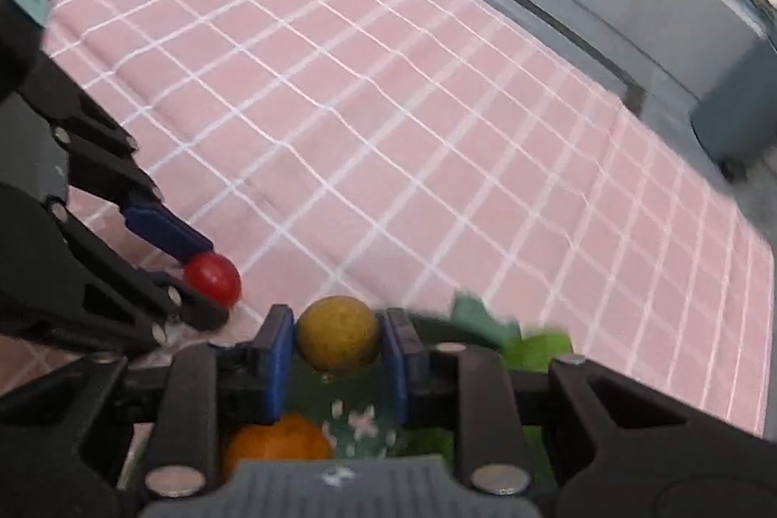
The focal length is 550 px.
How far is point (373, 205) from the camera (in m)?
0.336
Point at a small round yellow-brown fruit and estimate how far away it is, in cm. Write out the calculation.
Location: (338, 331)
Edges: (338, 296), (338, 374)
Span in the image = 374 − 296 = 78 px
Actual span ≈ 2.1 cm
Depth = focal length × actual span ÷ span in the image = 550 × 2.1 ÷ 78 = 14.8 cm
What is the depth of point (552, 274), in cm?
34.9
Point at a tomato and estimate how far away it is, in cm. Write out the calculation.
Location: (214, 274)
Edges: (189, 262), (241, 292)
Span in the image = √((241 − 189)² + (292 − 262)²) = 60 px
Actual span ≈ 2.9 cm
Depth = focal length × actual span ÷ span in the image = 550 × 2.9 ÷ 60 = 26.6 cm
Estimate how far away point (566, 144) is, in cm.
42.9
